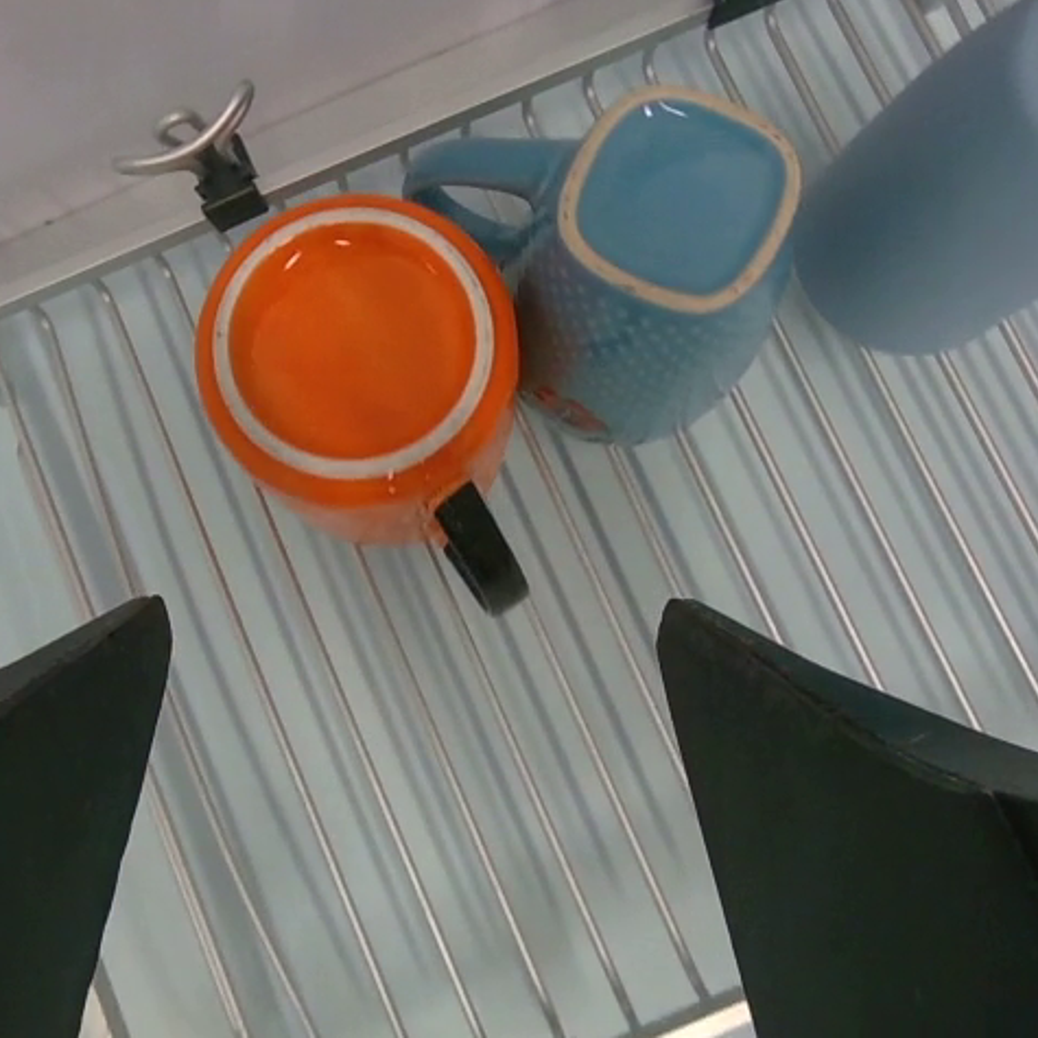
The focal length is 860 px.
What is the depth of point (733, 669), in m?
0.115
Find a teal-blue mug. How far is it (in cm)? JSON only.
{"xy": [671, 239], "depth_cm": 19.3}
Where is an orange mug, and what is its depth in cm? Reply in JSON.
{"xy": [355, 361], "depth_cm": 21.3}
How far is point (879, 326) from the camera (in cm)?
27.4
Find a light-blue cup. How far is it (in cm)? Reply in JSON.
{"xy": [977, 175], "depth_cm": 20.6}
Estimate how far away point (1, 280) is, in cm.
35.8
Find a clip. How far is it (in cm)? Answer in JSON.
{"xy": [202, 154], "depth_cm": 24.2}
